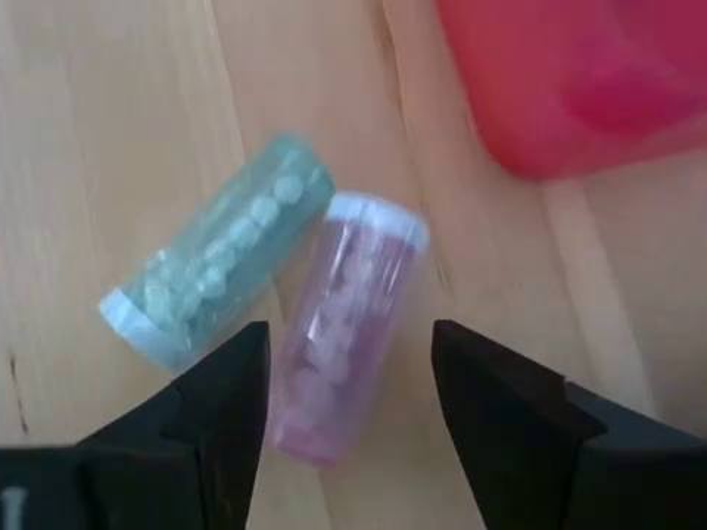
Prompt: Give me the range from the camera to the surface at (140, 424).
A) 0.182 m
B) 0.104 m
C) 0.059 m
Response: C) 0.059 m

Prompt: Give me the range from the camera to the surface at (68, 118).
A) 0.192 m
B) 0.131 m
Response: B) 0.131 m

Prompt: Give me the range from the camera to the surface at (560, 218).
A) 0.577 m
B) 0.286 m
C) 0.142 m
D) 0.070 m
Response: C) 0.142 m

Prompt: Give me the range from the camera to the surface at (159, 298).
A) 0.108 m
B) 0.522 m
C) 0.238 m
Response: A) 0.108 m

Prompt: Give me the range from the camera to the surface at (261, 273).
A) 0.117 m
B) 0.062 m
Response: A) 0.117 m

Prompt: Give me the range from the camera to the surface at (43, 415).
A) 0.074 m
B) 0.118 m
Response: B) 0.118 m

